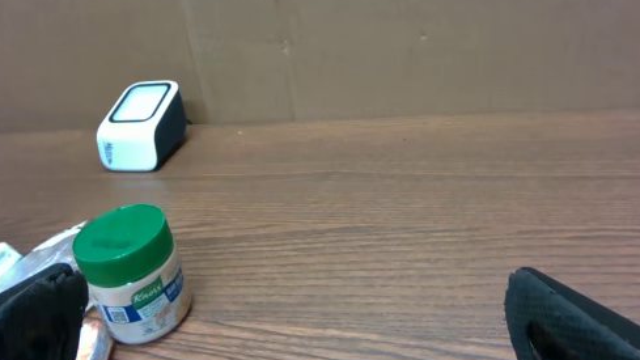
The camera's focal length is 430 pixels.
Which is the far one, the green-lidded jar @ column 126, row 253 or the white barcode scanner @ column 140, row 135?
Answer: the white barcode scanner
